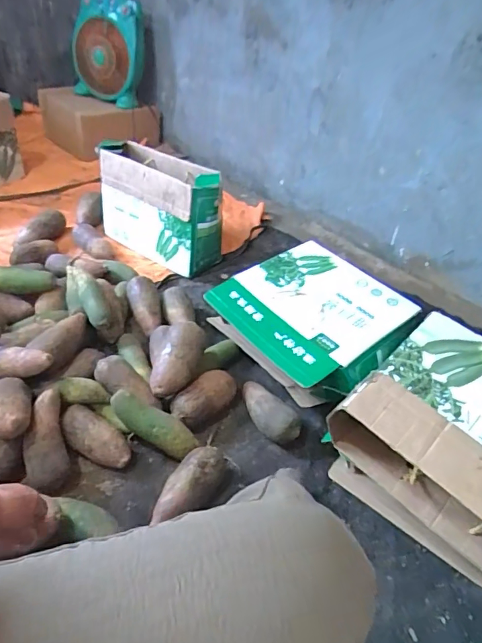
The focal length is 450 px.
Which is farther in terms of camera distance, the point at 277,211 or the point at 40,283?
the point at 277,211

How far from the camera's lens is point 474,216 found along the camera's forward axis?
1099mm

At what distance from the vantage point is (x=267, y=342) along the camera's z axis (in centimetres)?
94.5

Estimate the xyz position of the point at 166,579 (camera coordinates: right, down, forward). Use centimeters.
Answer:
(-4.2, 14.7, 25.8)

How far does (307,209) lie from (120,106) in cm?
78.0

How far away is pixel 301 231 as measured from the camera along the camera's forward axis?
1.458 m

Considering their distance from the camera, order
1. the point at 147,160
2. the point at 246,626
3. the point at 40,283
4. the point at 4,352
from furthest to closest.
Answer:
the point at 147,160, the point at 40,283, the point at 4,352, the point at 246,626

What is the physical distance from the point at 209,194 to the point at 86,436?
618 mm

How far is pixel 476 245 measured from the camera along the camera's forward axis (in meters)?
1.114

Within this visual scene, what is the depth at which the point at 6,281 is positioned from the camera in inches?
40.05

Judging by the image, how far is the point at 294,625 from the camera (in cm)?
24.0

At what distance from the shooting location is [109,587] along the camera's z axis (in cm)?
26.2

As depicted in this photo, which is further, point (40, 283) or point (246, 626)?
point (40, 283)

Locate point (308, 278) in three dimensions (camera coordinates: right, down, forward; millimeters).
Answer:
(156, -100, 1048)

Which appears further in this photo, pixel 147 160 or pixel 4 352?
pixel 147 160

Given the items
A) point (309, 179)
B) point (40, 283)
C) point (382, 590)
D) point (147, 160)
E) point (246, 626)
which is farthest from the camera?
point (309, 179)

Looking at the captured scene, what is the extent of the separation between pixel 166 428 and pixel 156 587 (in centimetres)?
54.3

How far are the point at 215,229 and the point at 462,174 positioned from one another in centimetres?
61.5

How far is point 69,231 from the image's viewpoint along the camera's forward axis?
1.330m

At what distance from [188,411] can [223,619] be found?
0.604 metres

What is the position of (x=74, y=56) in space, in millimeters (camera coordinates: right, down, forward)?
(-579, -921, 1569)

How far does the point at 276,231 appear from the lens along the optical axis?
1.471 m

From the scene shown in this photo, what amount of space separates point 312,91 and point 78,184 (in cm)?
79.7
